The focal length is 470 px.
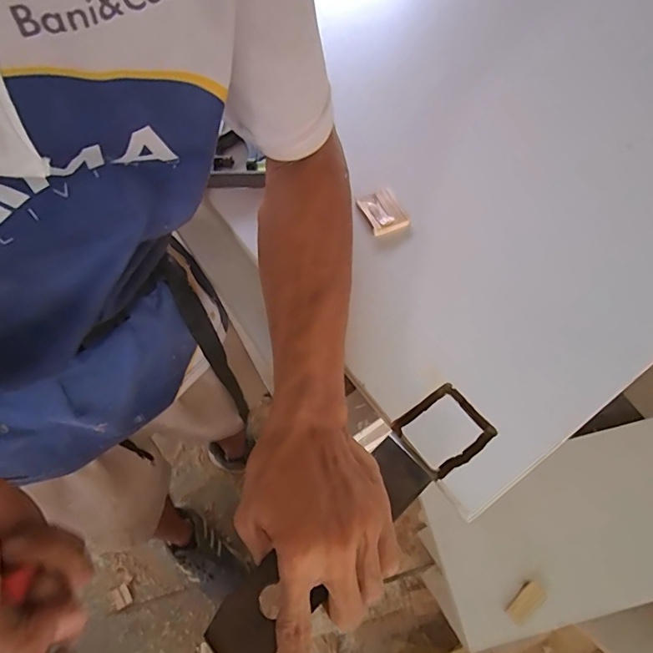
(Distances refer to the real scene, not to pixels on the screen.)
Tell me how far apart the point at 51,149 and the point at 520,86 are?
37.91 inches

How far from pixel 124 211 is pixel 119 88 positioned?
111mm

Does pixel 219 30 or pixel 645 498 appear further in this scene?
pixel 645 498

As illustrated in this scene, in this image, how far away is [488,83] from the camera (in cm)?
102.8

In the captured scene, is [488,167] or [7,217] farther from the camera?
[488,167]

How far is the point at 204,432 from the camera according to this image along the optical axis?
0.68 m

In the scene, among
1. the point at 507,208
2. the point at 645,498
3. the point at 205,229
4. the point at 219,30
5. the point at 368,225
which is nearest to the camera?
the point at 219,30

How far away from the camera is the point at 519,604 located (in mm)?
525

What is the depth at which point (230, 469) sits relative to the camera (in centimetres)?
115.3

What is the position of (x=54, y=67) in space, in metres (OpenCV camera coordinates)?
(-0.133, -0.127, 0.229)

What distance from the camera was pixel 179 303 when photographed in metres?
0.49

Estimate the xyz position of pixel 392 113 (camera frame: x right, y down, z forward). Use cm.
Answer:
(18.3, -59.2, 130.4)

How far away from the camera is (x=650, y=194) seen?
2.541ft

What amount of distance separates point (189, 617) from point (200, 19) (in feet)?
3.95

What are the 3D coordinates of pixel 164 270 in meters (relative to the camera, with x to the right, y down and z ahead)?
(-0.163, -0.056, 0.470)

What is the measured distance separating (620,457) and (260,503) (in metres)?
0.52

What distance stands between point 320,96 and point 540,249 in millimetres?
825

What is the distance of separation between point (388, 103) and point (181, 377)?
42.21 inches

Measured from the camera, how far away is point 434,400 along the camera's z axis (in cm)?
36.0

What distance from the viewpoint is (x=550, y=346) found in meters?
1.01

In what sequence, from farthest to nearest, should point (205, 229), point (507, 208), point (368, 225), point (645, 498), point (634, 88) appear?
point (507, 208) > point (634, 88) > point (645, 498) > point (205, 229) > point (368, 225)

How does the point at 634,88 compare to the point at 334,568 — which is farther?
the point at 634,88

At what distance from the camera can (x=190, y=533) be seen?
1.07 metres
